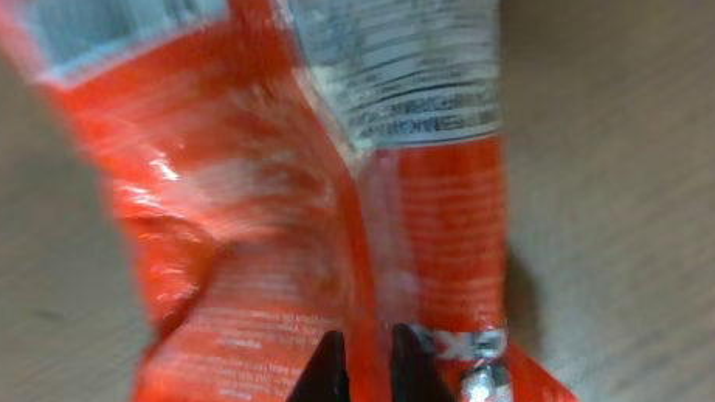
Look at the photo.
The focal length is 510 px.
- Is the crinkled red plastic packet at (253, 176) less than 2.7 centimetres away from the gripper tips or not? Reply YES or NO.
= NO
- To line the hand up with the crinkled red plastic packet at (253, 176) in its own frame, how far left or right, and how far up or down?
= left 2.6 centimetres; up 2.2 centimetres
